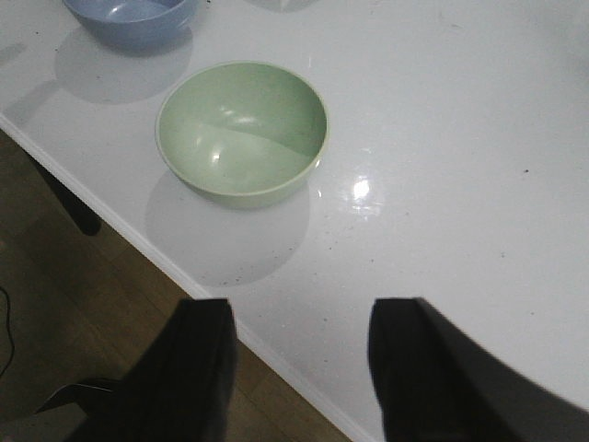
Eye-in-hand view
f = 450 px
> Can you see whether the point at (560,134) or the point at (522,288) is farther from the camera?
point at (560,134)
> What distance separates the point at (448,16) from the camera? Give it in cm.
50.9
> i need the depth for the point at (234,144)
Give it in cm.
39.7
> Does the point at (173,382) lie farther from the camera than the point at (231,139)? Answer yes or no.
no
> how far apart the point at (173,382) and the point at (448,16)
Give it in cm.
53.1
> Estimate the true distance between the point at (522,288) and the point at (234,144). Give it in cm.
26.0
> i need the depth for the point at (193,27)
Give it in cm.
49.2
